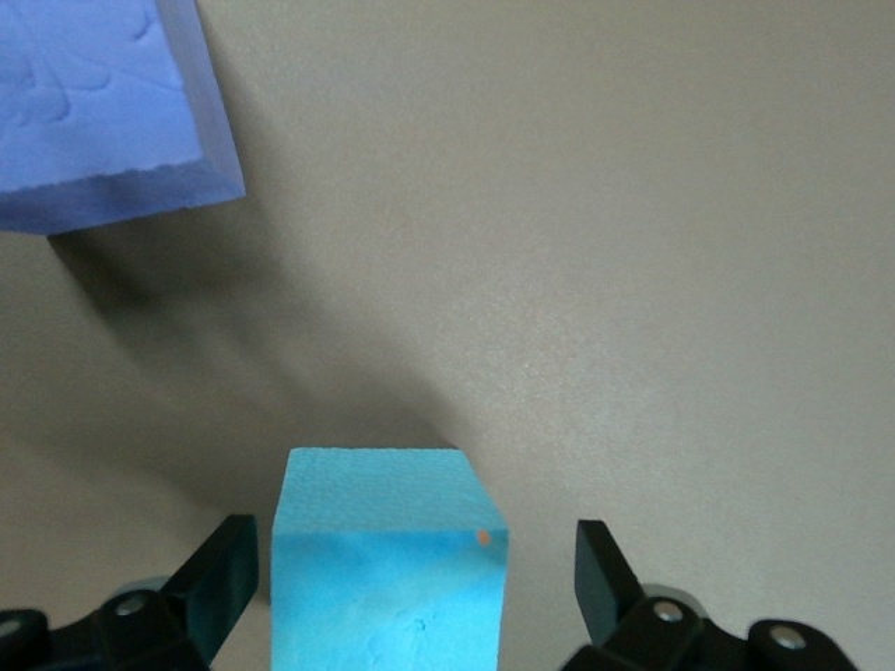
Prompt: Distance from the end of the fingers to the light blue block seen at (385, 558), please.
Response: 4 cm in a straight line.

